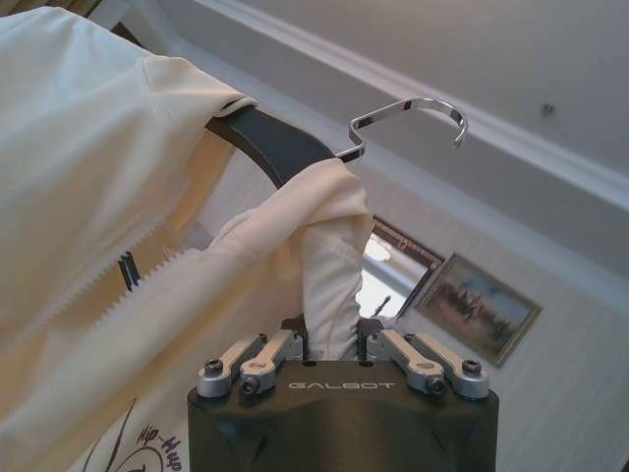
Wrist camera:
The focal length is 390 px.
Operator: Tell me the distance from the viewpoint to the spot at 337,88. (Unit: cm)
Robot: ~321.6 cm.
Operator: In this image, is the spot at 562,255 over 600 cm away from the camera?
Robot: No.
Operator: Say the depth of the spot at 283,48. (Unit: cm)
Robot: ~321.5 cm.
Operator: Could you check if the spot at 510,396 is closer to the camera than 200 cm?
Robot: No.
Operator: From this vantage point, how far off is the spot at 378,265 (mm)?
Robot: ~3409 mm.
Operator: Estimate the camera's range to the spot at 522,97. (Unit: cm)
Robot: ~220.1 cm.
